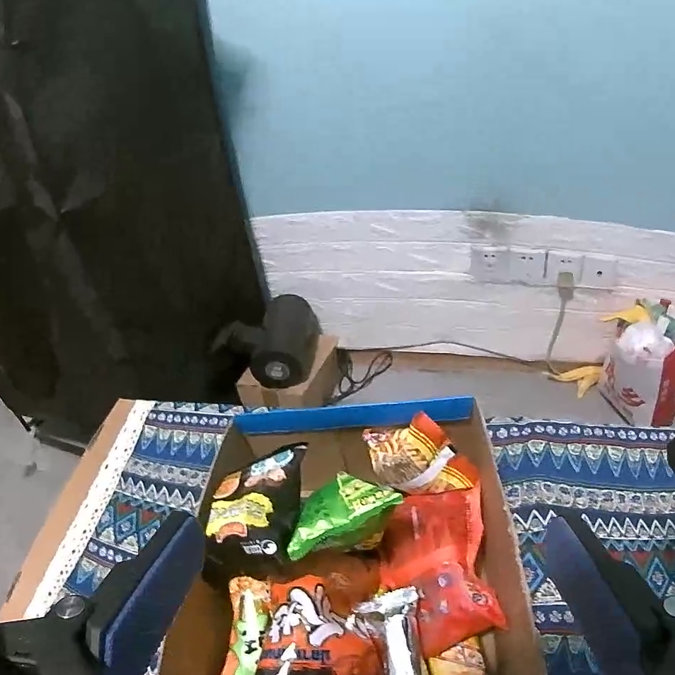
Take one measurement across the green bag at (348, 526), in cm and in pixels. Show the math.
True size ~ 6.0 cm
Endpoints: (300, 510), (380, 537)
Apparent size = sqrt((380 - 300)**2 + (537 - 510)**2) = 84 px
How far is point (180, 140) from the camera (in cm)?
64.0
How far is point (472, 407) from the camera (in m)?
0.37
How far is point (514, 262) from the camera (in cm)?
89.7
